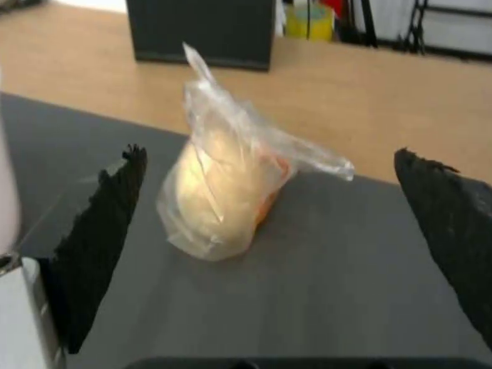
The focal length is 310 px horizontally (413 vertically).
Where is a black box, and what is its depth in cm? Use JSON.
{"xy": [213, 3], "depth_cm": 39.7}
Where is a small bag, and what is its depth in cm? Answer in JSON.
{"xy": [227, 176], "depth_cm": 20.6}
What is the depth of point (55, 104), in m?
0.360
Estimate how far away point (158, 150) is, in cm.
30.8
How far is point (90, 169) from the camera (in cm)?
28.8
